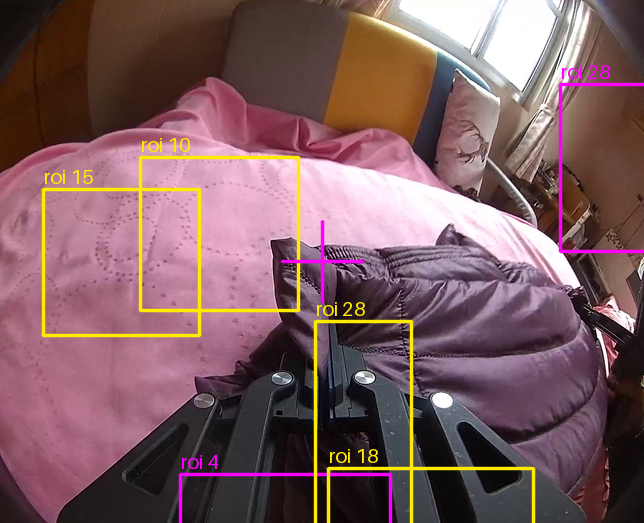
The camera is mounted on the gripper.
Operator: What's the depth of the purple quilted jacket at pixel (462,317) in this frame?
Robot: 157 mm
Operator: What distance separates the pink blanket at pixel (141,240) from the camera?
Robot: 165 mm
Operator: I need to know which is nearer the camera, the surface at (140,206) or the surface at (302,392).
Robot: the surface at (302,392)
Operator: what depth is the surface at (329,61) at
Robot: 602 mm
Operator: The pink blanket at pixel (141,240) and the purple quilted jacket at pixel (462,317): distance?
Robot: 256 mm
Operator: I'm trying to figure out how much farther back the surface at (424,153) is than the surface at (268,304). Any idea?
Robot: 698 mm
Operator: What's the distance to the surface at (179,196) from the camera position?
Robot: 205 mm
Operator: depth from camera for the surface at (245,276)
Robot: 176 mm
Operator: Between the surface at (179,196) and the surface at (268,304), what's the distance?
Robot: 141 mm
